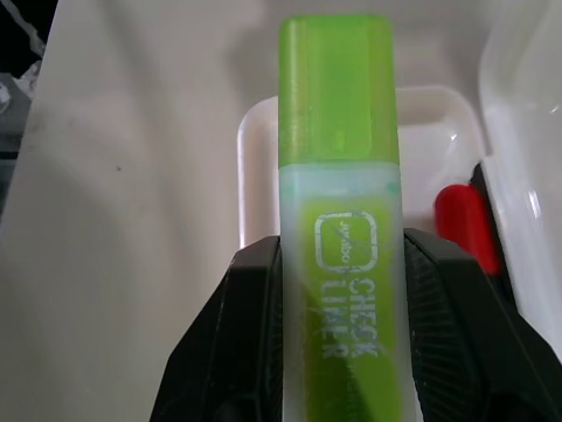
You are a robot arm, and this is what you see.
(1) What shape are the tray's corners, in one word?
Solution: Rounded
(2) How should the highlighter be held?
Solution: Gently, around its barrel
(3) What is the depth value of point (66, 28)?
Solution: It's 239 millimeters away.
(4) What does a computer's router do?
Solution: It forwards data between networks, such as a home network and the internet.
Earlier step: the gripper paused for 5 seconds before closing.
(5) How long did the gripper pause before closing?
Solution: 5 seconds
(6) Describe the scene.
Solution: A bright green highlighter with white lettering is held upright in the view between two black gripper fingers. Behind it are a pale surface, a white tray and another white object at the right. A red and black item is partly visible behind the gripper.
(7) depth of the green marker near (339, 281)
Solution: Roughly 85 millimeters.
